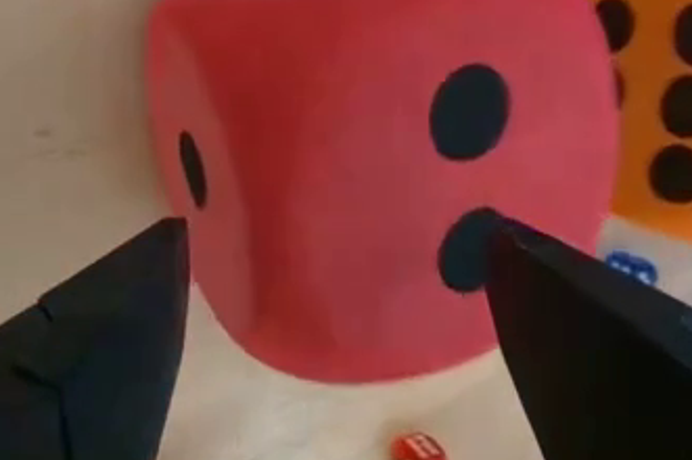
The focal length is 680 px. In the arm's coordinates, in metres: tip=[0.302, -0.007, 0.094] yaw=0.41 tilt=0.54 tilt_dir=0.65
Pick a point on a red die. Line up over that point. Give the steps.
Red die: at (377, 166)
Going straight down, the gripper lands at: (278, 217)
Offset right in the image ~ 0.018 m
Offset up in the image ~ 0.009 m
Image right, in the arm's axes = (cos(yaw), sin(yaw)) = (cos(0.41), sin(0.41)) = (0.917, 0.399)
Image up, in the arm's axes = (-sin(yaw), cos(yaw)) = (-0.399, 0.917)
Move = offset right * image right + offset up * image up = 0.018 * (0.917, 0.399) + 0.009 * (-0.399, 0.917) = (0.013, 0.015) m
Target = tip + move = (0.302, -0.007) + (0.013, 0.015) = (0.315, 0.008) m
Length of the move = sqrt(0.013**2 + 0.015**2) = 0.01985 m
Lined up before moving (within 0.02 m)? 0.01985 < 0.02, so yes
